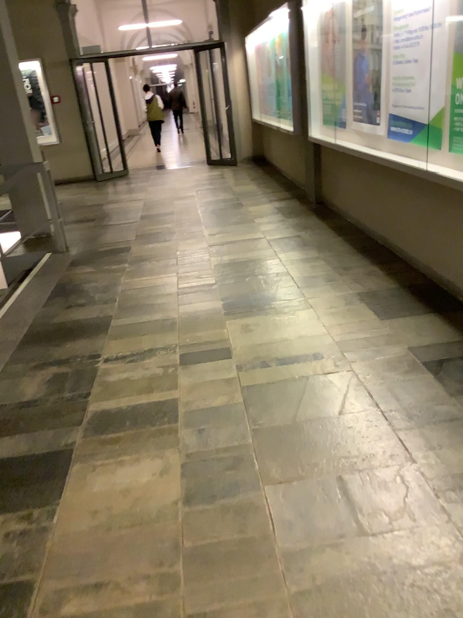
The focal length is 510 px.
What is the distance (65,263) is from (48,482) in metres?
3.13

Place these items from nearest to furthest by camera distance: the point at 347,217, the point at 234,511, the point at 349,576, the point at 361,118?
the point at 349,576
the point at 234,511
the point at 361,118
the point at 347,217

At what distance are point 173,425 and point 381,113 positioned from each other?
115 inches

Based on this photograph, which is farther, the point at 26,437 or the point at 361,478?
the point at 26,437

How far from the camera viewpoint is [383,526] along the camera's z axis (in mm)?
1668

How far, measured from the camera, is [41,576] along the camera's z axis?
5.32 ft

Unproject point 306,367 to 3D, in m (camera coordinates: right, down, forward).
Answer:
(0.40, 0.34, 2.65)

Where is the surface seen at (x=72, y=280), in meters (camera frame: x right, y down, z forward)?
(-1.35, -0.19, 4.36)

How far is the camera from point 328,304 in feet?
11.0

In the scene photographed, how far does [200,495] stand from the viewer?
1.88m

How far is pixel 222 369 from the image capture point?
8.91 feet

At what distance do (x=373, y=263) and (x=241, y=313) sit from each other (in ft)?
4.31

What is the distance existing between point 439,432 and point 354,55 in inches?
136

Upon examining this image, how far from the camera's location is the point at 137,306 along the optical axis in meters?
3.65

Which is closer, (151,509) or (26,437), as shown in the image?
(151,509)

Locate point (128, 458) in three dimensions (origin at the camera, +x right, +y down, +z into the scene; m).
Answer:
(-0.43, 0.65, 2.12)

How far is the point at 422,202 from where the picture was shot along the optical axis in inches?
139

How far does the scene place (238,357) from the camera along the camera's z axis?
9.25 ft

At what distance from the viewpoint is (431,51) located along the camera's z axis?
2.96m

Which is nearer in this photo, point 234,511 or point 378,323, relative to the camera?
point 234,511

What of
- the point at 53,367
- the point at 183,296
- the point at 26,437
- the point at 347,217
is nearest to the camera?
the point at 26,437

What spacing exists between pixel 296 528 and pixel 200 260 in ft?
9.96

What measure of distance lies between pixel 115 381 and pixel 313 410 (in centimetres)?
107
